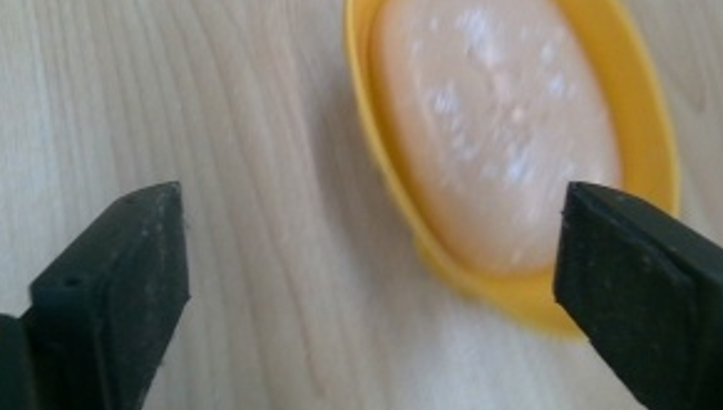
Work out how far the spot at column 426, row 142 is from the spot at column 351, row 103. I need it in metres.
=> About 0.047 m.
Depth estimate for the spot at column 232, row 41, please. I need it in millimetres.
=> About 197 mm.
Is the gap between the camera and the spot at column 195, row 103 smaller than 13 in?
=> Yep.
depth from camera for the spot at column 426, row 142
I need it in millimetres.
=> About 159 mm.
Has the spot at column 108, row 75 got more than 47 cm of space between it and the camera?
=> Nope.
